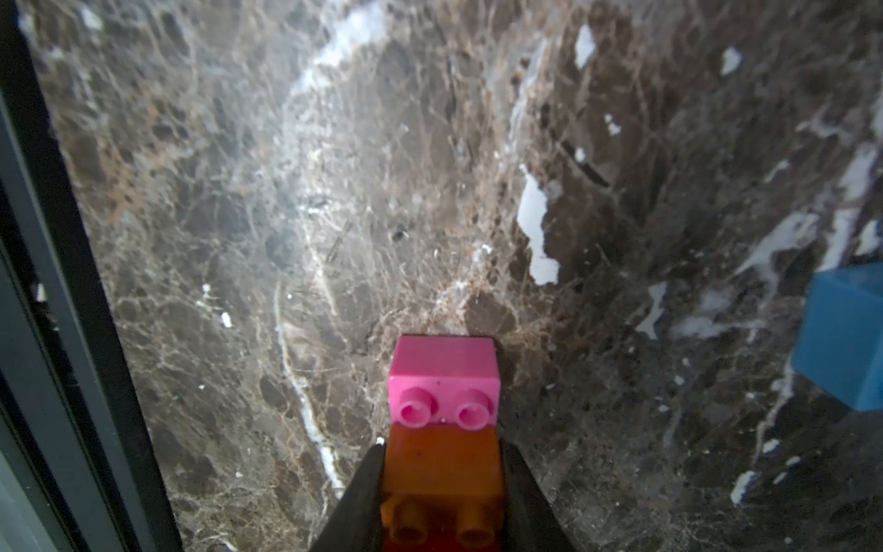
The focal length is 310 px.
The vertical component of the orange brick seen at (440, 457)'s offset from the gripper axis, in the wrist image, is 1.3 cm up.
